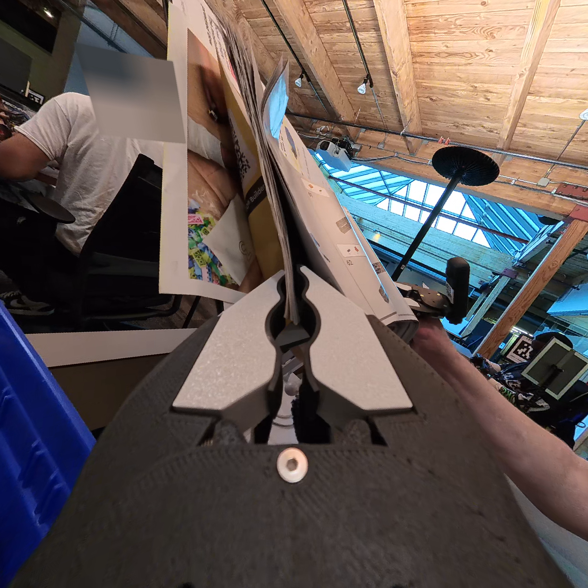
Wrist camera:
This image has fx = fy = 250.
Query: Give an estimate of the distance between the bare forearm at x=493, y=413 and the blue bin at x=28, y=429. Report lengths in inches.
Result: About 22.5 inches.
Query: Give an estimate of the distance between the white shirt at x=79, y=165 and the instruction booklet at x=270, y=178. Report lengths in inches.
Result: About 44.9 inches.
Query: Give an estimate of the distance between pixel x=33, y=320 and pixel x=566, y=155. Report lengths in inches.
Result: About 212.8 inches.
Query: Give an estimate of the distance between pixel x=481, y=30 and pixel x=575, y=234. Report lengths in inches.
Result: About 107.3 inches.
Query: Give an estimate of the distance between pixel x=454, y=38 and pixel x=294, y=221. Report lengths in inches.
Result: About 150.5 inches.
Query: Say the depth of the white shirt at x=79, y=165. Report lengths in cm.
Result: It's 88.7 centimeters away.
